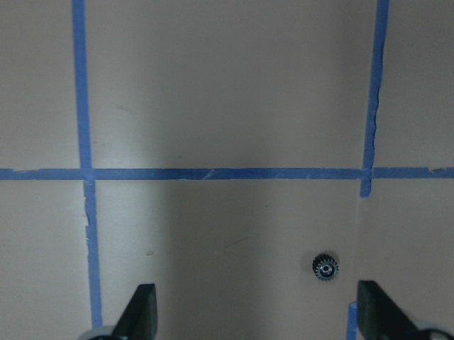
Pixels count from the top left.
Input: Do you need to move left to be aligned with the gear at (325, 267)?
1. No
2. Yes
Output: 1
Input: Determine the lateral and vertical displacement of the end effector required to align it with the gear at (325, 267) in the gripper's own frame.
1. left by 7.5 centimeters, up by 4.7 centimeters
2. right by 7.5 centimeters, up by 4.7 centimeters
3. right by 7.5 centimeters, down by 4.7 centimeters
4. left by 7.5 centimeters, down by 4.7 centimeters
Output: 3
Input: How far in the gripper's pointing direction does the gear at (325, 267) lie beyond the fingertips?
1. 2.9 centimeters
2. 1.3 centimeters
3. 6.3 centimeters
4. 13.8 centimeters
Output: 4
